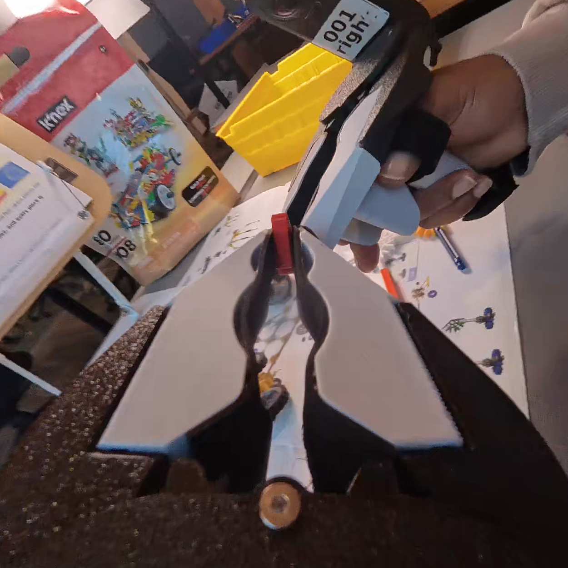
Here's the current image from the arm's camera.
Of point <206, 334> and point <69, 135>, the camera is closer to point <206, 334>.
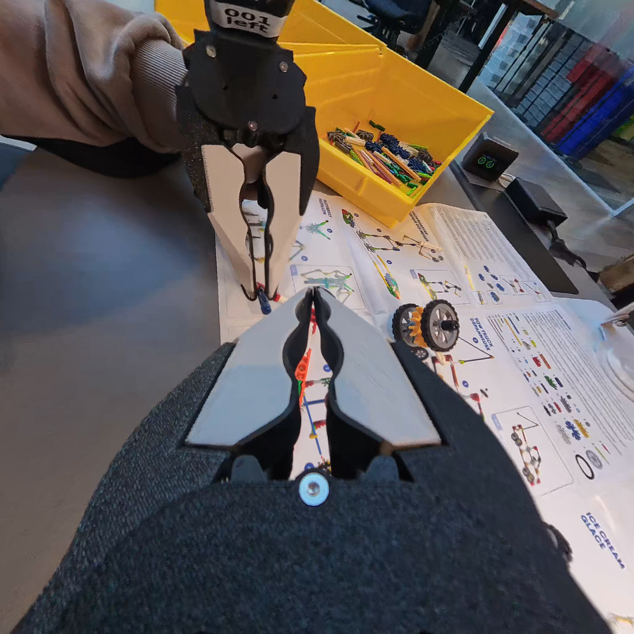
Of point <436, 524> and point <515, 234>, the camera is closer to point <436, 524>.
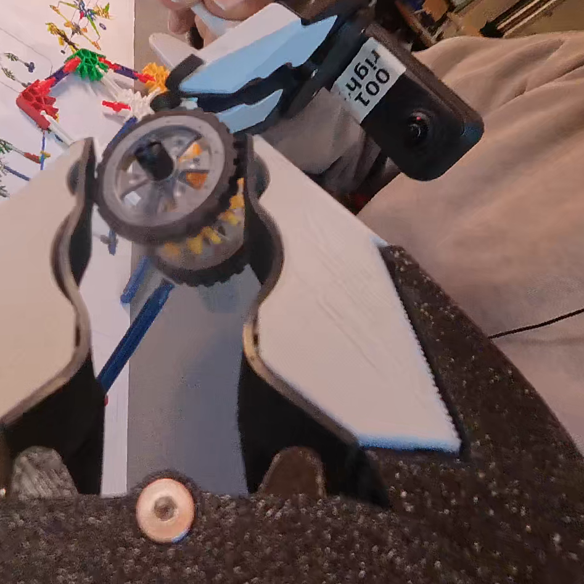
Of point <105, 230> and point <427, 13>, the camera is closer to point <105, 230>.
